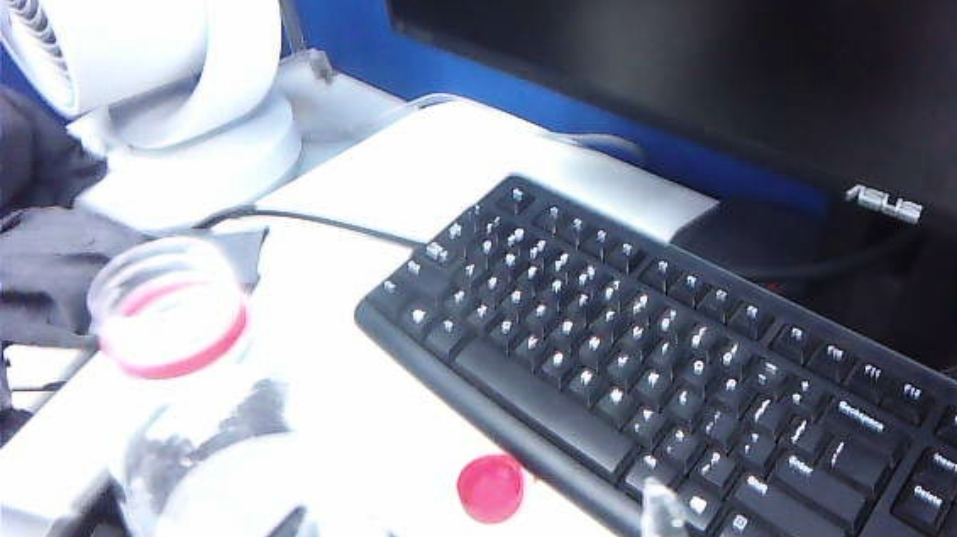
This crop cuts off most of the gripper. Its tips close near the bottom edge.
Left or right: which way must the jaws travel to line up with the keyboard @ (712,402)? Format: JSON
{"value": "right"}
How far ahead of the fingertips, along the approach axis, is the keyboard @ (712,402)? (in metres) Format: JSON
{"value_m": 0.215}
